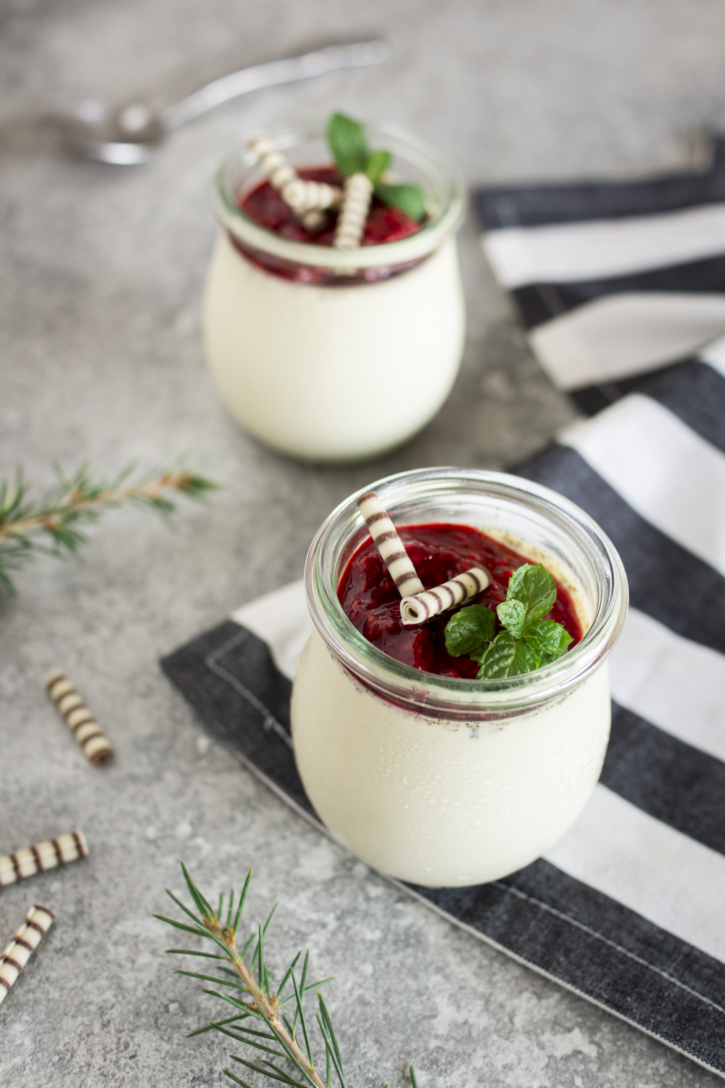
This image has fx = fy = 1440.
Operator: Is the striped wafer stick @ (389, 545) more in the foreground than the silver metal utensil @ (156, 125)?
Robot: yes
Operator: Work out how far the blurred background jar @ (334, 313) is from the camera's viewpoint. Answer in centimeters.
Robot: 37.9 centimeters
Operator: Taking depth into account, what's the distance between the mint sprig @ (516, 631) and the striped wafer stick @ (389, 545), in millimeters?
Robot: 31 millimeters
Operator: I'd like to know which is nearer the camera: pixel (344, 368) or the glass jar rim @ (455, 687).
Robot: the glass jar rim @ (455, 687)
